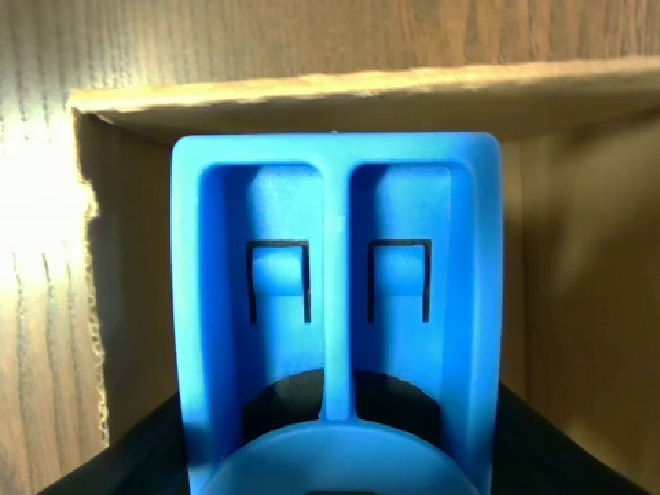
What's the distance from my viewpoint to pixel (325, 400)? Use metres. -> 0.072
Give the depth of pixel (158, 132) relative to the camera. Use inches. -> 3.8
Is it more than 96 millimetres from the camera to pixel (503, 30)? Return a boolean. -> true
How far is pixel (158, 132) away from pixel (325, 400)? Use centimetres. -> 6.7
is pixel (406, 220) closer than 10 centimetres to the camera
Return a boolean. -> true
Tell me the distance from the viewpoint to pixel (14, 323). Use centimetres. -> 17.8
